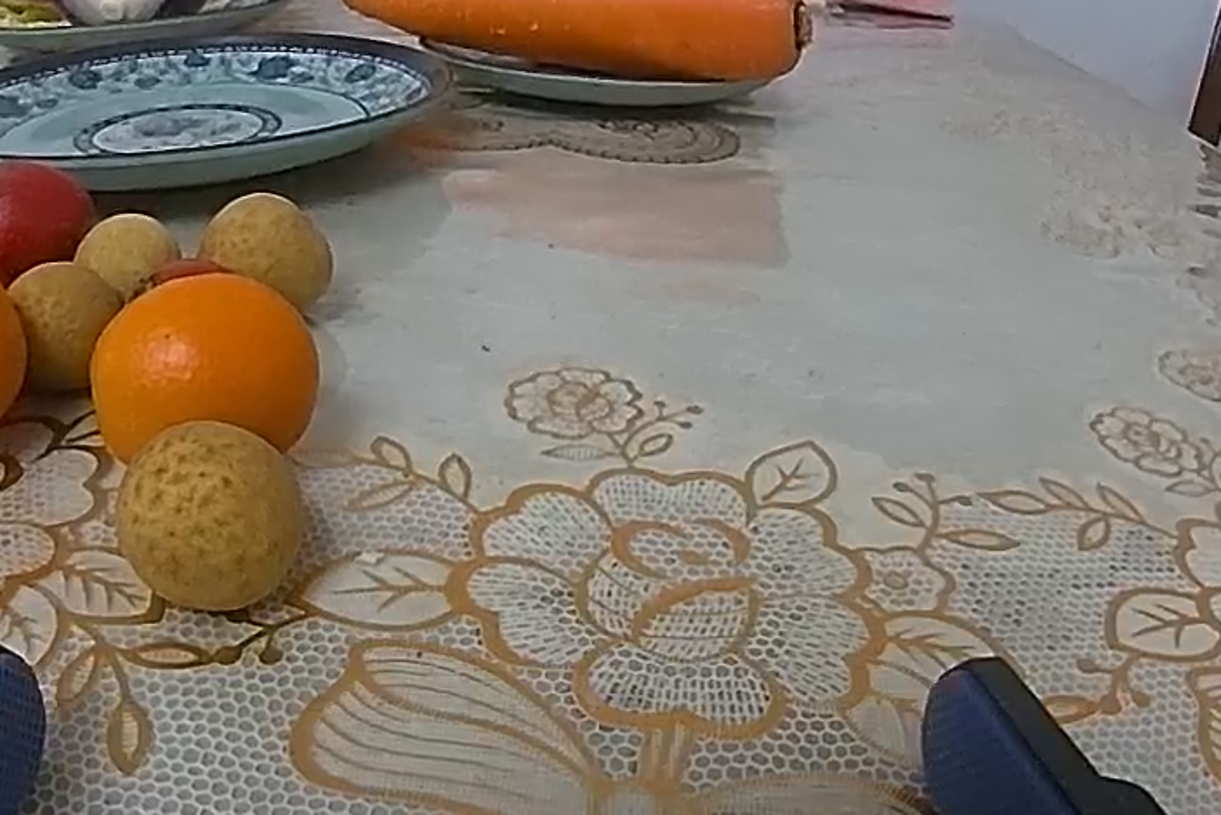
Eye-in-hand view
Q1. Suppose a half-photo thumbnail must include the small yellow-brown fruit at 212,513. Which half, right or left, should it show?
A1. Left

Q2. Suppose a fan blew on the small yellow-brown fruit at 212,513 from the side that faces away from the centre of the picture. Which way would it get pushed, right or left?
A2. Right

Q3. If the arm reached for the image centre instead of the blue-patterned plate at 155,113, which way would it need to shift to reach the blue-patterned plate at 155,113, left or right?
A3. Left

